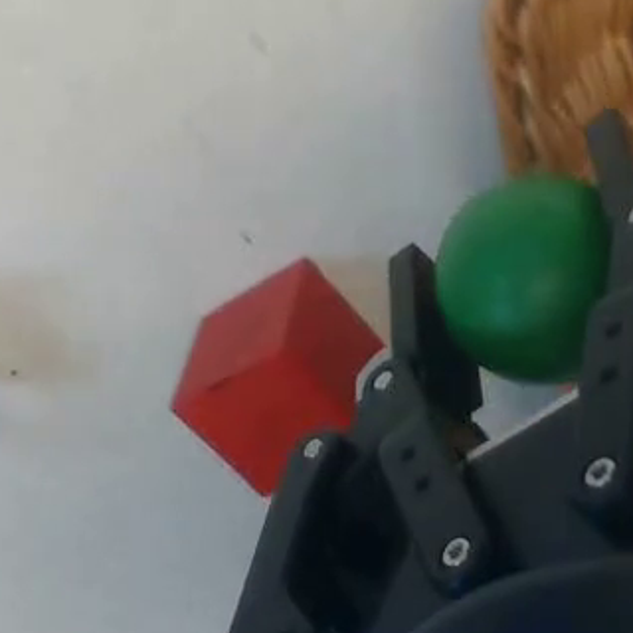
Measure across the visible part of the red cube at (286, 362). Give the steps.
Physical size ≈ 6.8 cm
Opposite edges: (202, 437), (351, 307)
Size in pixels = √((351 - 202)² + (437 - 307)²) = 198 px
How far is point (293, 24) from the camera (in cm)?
35.4
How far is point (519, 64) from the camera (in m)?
0.293
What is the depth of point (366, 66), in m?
0.360
